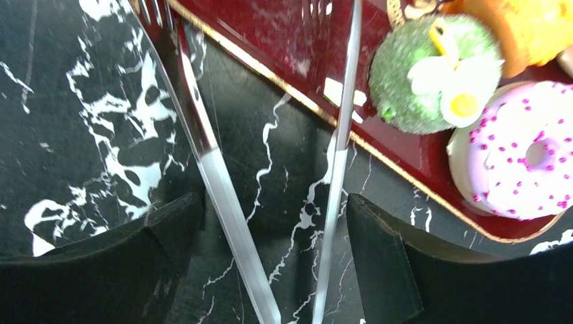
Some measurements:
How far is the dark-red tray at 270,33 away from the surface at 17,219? Close to 15.8 cm.
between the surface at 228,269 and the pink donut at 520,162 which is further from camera I'd go with the surface at 228,269.
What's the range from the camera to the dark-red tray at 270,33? Approximately 13.7 cm.
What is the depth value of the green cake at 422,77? Roughly 11.9 cm.
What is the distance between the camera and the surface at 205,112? Roughly 14.6 cm.
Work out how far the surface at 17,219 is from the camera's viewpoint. I'd say 14.8 cm.
